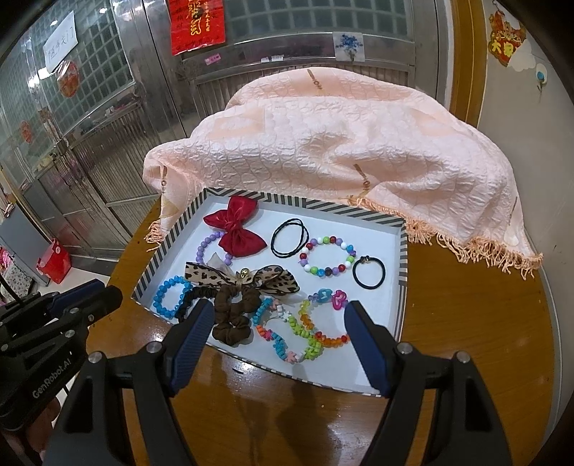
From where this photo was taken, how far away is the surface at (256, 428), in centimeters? The surface at (256, 428) has a depth from the camera of 17.1 cm.
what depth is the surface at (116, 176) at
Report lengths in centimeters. Seen from the camera, the surface at (116, 176) lies at a depth of 80.9 cm.
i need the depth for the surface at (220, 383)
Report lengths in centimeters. The estimated depth of the surface at (220, 383) from the camera is 20.8 cm.
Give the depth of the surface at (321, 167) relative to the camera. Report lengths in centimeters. In this image, the depth of the surface at (321, 167) is roughly 32.0 cm.
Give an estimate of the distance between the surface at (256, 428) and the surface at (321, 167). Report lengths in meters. As the crow flies, the surface at (256, 428) to the surface at (321, 167) is 0.358 m.
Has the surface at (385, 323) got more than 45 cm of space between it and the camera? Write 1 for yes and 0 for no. 0
